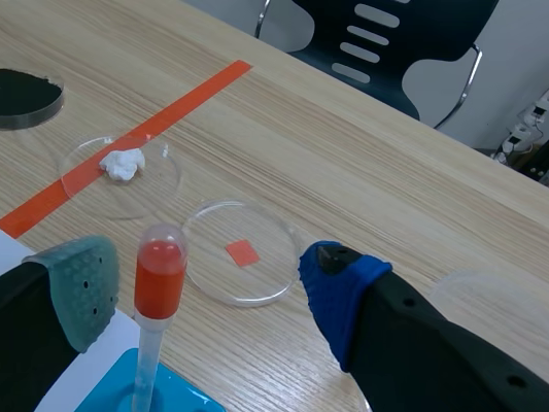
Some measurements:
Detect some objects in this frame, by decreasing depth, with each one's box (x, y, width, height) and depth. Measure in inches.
black chair: [290, 0, 209, 129], 40.0 in
clear petri dish: [59, 131, 122, 89], 12.5 in
white cotton ball: [100, 148, 45, 33], 12.1 in
red square piece: [226, 239, 34, 28], 11.8 in
clear petri dish: [183, 200, 118, 107], 11.8 in

